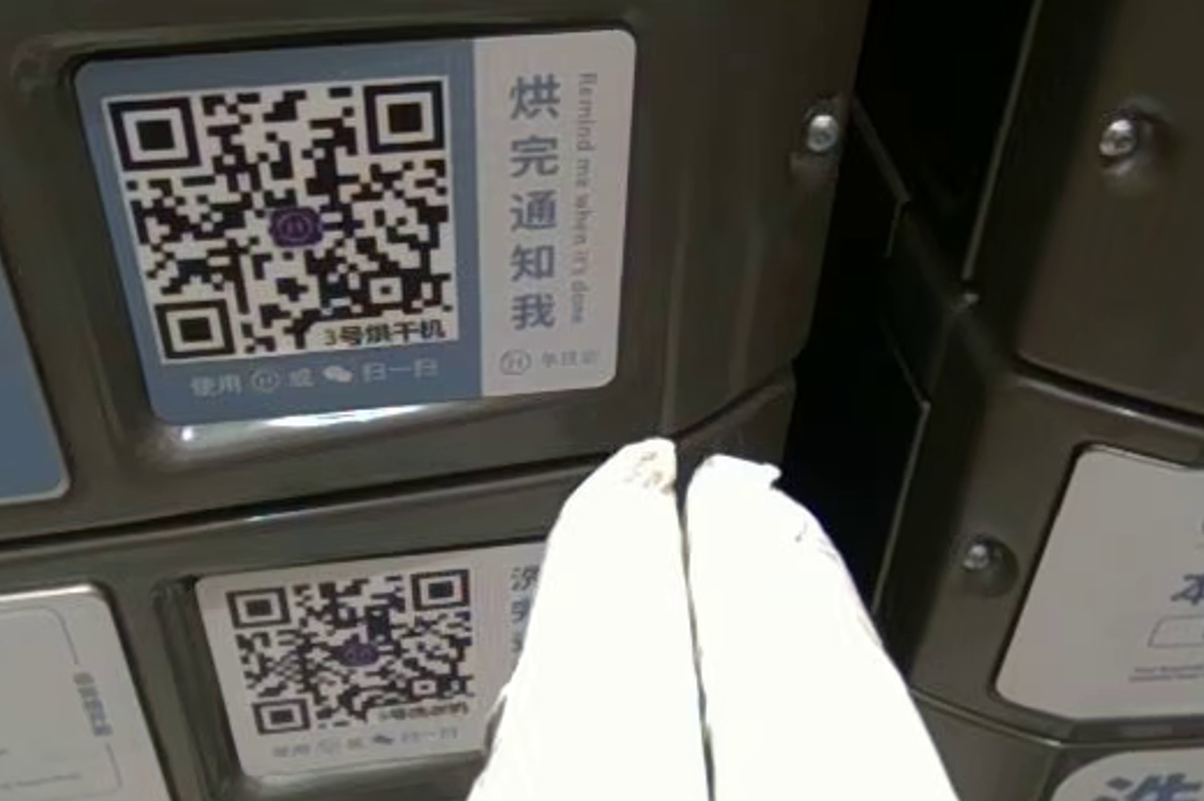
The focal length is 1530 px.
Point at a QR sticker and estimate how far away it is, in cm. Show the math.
Position in the image: (288, 181)
Edge pixels: (131, 230), (452, 208)
Size in the image = sqrt((452 - 131)**2 + (230 - 208)**2) = 322 px
Physical size ~ 6.1 cm
Depth = focal length * physical size / size in the image = 1530 * 6.1 / 322 = 29.0 cm
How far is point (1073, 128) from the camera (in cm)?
33.2
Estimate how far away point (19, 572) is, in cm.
34.7
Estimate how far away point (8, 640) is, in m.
0.362
